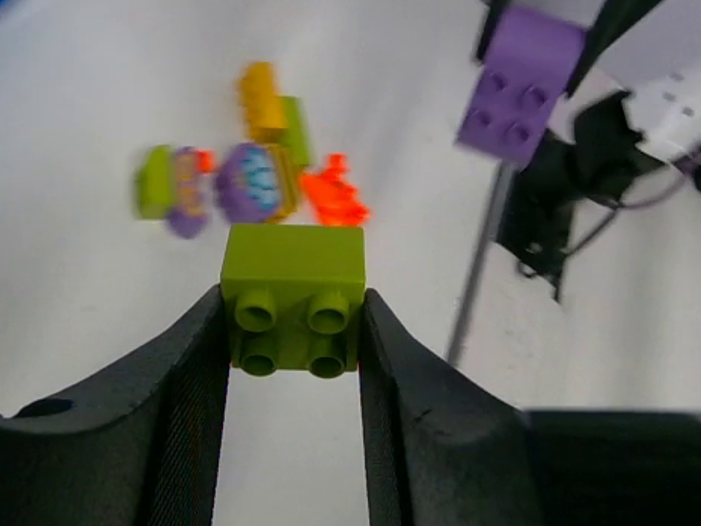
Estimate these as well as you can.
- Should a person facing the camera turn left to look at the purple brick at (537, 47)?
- yes
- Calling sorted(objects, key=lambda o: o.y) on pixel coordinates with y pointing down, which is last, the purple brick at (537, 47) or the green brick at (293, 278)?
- the green brick
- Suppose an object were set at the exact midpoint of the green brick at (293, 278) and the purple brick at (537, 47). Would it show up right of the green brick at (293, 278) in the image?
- yes
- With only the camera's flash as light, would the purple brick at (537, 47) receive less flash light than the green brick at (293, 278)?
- yes
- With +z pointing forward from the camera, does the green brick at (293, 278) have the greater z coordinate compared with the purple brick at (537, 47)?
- no
